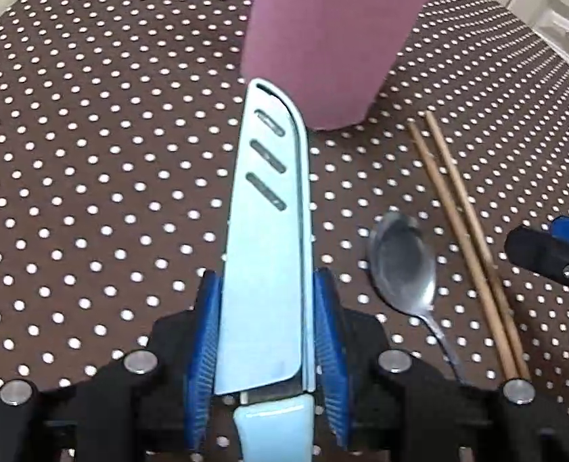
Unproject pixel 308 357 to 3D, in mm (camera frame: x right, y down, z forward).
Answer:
(7, 36, 114)

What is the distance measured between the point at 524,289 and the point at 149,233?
0.20 metres

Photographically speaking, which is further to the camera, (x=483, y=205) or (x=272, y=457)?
(x=483, y=205)

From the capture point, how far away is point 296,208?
0.408 ft

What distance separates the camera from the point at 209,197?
7.28 inches

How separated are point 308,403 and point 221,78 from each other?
0.18m

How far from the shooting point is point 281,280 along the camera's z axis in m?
0.12

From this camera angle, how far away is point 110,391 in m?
0.07

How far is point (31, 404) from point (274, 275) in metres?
0.07

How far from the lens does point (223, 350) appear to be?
111mm

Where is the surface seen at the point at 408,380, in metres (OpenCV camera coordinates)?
(0.025, 0.031, 0.079)

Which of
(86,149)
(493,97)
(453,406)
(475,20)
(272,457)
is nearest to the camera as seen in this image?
(453,406)

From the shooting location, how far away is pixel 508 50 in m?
0.33

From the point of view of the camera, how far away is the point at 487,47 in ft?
1.03

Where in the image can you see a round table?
(72, 146)

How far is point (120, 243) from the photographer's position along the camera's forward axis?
0.540ft

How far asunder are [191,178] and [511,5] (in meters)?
0.74

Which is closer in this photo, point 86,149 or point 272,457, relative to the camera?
point 272,457
